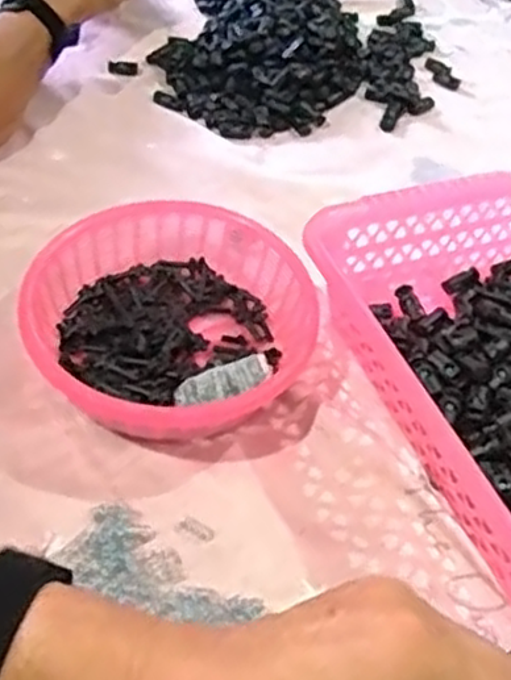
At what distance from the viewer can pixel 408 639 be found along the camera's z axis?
267mm

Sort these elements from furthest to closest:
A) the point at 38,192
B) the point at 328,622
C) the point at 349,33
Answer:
1. the point at 349,33
2. the point at 38,192
3. the point at 328,622

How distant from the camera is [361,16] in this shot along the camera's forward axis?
0.851 m

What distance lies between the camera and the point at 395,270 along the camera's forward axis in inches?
22.40

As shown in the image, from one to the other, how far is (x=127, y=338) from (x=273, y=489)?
12.4 centimetres

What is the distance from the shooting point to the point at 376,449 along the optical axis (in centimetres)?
48.9

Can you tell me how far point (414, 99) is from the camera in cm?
74.7

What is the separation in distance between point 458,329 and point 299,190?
176 millimetres

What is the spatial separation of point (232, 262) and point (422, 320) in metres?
0.131

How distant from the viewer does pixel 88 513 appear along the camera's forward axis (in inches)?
17.93

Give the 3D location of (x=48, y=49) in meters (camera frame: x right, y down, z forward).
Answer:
(-0.170, -0.237, 0.656)

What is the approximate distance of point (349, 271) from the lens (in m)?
0.549

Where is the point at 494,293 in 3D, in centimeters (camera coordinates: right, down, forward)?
(16.0, -3.3, 56.9)

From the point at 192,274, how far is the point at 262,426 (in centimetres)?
12.0

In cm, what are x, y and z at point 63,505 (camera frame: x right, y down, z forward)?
(-9.9, 8.2, 45.7)

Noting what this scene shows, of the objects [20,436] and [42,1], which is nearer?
[20,436]

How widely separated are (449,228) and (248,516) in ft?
0.777

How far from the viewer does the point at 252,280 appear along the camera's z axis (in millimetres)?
565

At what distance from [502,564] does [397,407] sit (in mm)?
98

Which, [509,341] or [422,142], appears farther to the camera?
[422,142]

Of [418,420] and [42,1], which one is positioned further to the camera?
[42,1]

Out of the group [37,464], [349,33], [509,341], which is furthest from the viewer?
[349,33]

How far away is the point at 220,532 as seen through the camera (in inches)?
18.21
